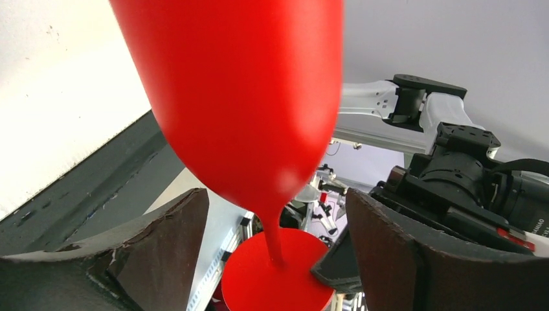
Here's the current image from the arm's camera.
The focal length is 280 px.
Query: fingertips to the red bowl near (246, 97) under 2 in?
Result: no
